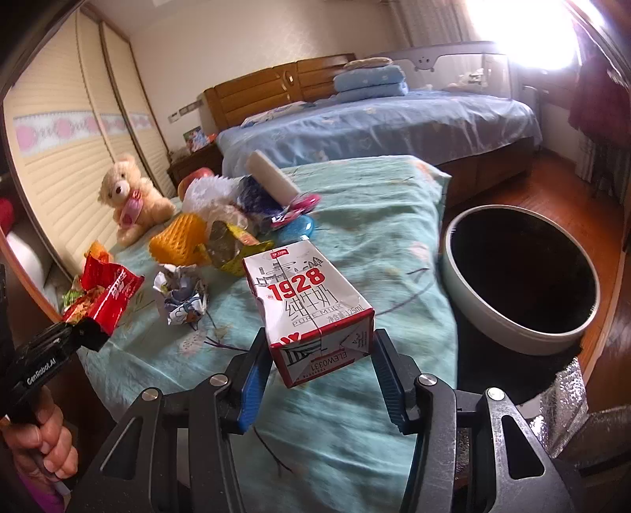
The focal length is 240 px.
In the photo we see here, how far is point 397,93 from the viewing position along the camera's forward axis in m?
1.345

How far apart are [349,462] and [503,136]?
1.361 meters

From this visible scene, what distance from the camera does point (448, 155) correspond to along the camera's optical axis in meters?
0.746

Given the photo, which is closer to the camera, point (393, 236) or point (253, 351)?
point (253, 351)

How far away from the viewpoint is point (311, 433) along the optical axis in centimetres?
11.2

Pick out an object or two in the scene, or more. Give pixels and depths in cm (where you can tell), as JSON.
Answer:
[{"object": "orange foam net", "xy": [182, 239]}, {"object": "round bin", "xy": [521, 276], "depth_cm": 26.5}, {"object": "teddy bear", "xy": [132, 197], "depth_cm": 42.3}, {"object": "crumpled paper ball", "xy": [182, 296], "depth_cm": 19.7}, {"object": "yellow wrapper", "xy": [237, 253]}, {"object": "blue bed", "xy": [394, 122], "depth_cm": 62.8}]

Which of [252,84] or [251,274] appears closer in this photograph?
[251,274]

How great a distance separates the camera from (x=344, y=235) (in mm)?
252

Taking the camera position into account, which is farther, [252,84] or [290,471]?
[252,84]

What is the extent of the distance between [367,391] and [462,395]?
0.221 ft

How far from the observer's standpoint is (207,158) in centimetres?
191.9

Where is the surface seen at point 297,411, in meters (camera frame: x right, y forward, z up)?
(-0.013, 0.125, -0.082)

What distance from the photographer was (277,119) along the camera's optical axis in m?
1.682

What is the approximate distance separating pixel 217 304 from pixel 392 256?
0.555 feet

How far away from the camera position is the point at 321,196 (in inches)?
13.16

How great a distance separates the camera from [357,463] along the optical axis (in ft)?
0.313

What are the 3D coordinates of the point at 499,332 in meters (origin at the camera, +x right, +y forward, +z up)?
(0.143, 0.152, -0.049)

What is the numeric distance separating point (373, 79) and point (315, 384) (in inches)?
73.72
